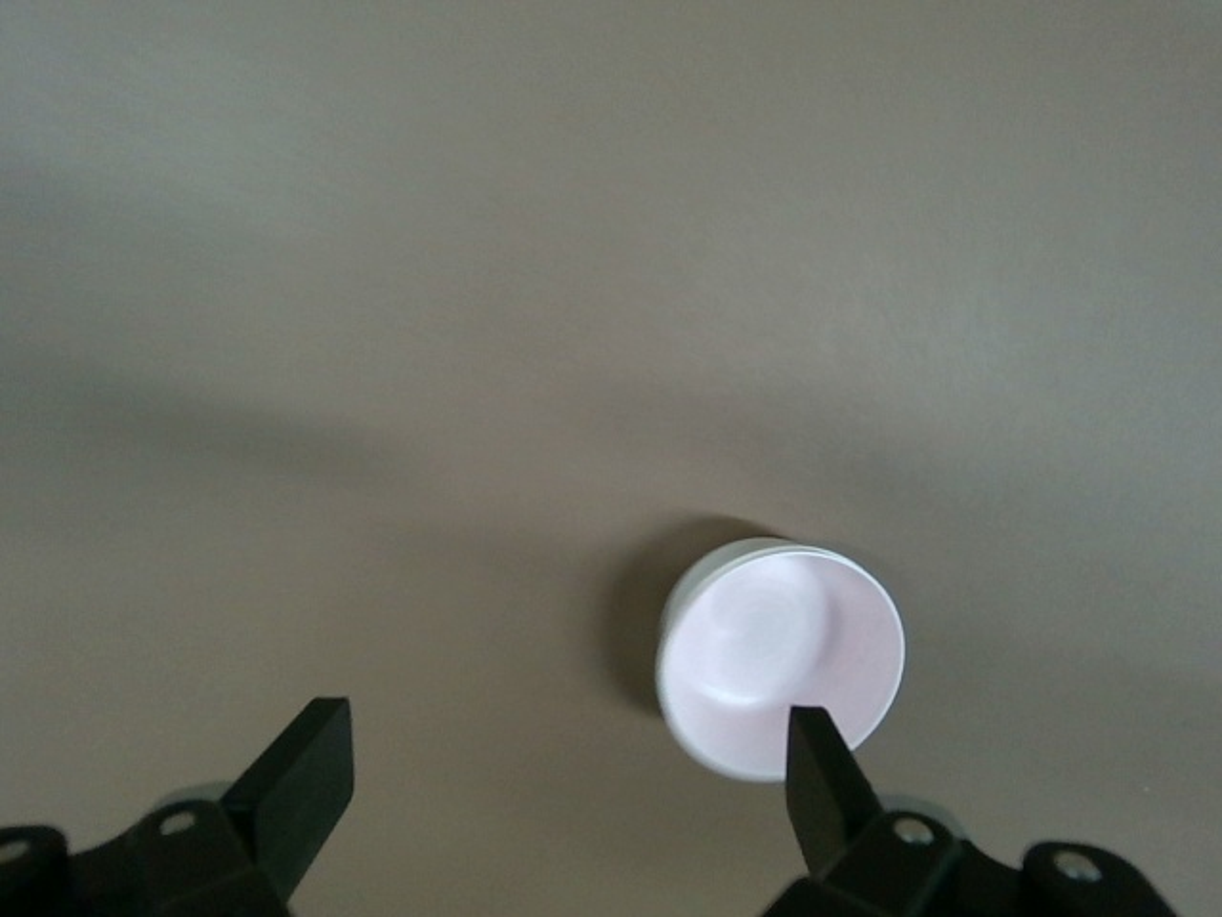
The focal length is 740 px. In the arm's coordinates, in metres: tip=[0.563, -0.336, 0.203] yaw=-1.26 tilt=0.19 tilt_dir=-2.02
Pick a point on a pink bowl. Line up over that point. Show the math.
Pink bowl: pixel (785, 656)
Spot straight below the gripper: (537, 505)
Gap right in the image ≈ 0.124 m
Gap up in the image ≈ -0.086 m
Image right, in the arm's axes = (cos(yaw), sin(yaw)) = (cos(-1.26), sin(-1.26)) = (0.306, -0.952)
Image up, in the arm's axes = (-sin(yaw), cos(yaw)) = (0.952, 0.306)
Move = gap right × image right + gap up × image up = 0.124 × (0.306, -0.952) + (-0.086) × (0.952, 0.306) = (-0.044, -0.144) m
New position = tip + move = (0.563, -0.336) + (-0.044, -0.144) = (0.519, -0.480) m
Distance to move = √((-0.044)² + (-0.144)²) = 0.151 m
Lined up before moving (within 0.02 m)? 0.151 ≥ 0.02, so no
